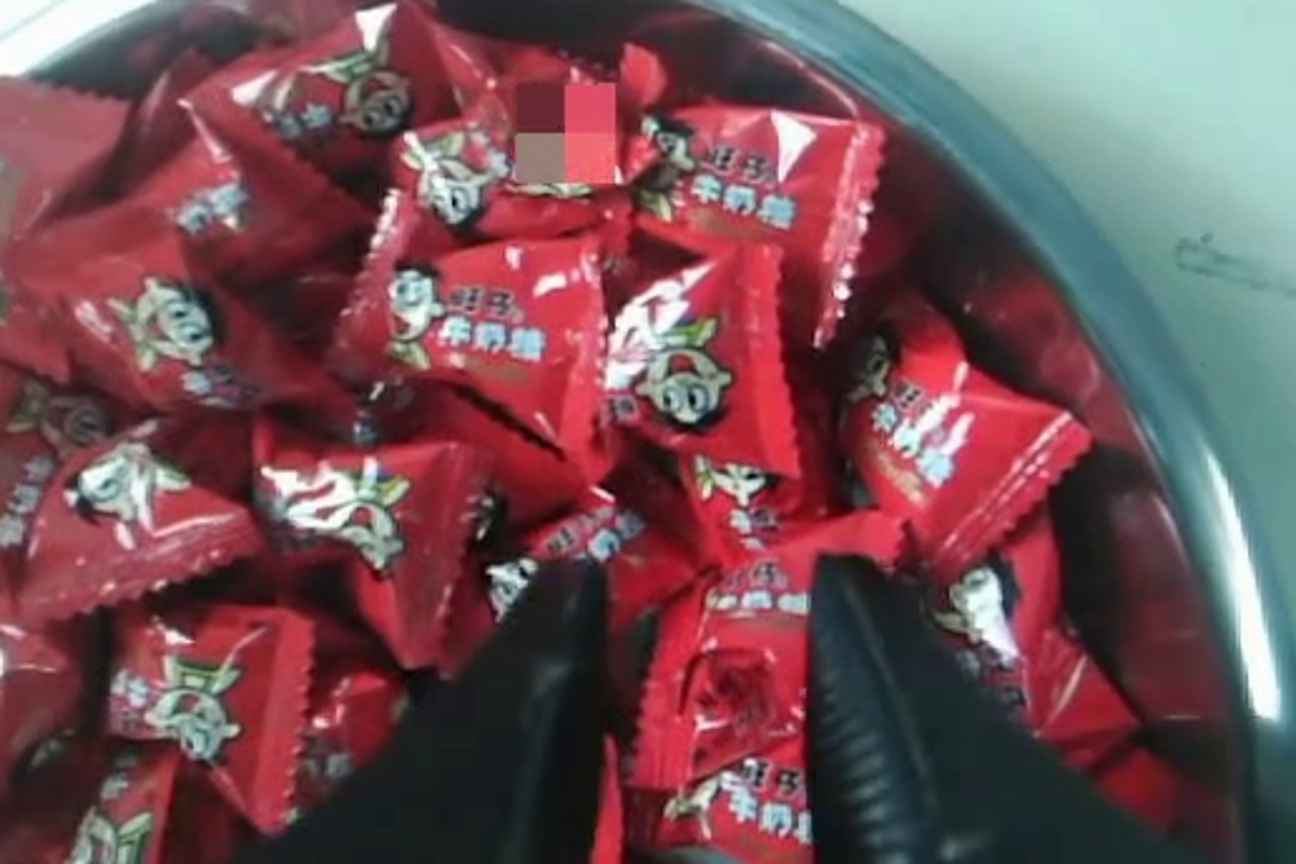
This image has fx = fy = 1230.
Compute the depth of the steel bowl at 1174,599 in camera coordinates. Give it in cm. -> about 15.0 cm
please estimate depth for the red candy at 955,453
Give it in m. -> about 0.164 m
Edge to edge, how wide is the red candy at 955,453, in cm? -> about 3.0 cm
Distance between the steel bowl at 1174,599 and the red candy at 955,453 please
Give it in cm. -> about 3.1 cm
